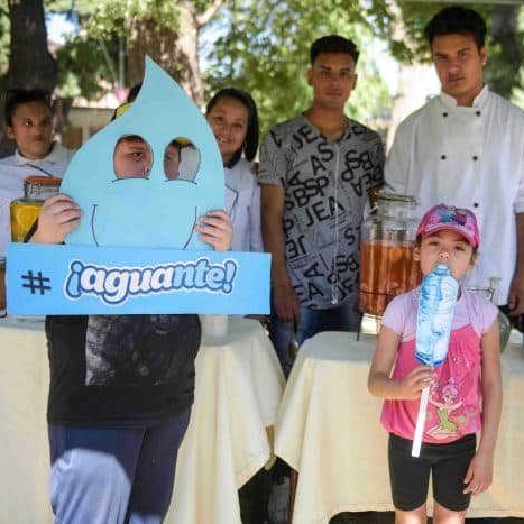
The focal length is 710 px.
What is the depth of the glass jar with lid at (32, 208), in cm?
233.2
